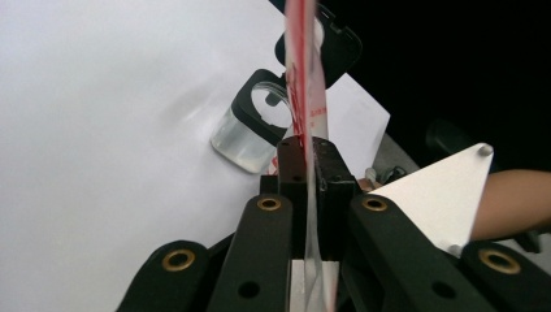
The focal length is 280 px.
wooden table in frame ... N
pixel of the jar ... (251, 130)
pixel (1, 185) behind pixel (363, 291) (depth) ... 142 millimetres
